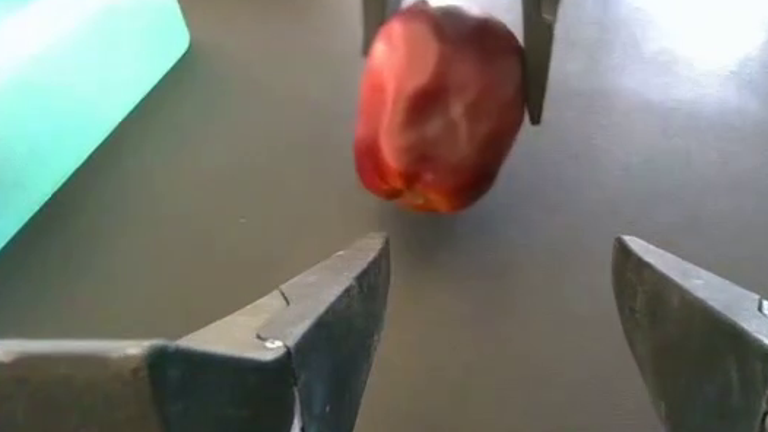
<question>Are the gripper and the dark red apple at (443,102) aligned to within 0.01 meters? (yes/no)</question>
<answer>no</answer>
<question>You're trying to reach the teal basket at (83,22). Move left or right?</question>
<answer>left</answer>
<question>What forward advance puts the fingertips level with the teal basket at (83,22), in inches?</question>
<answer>4.3 inches</answer>
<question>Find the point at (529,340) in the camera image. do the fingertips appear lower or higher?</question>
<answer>higher</answer>
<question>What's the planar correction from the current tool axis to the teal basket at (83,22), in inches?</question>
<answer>6.5 inches left; 2.0 inches up</answer>
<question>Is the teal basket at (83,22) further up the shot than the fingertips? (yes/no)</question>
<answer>yes</answer>
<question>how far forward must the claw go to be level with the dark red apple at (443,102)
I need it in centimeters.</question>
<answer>5.2 centimeters</answer>
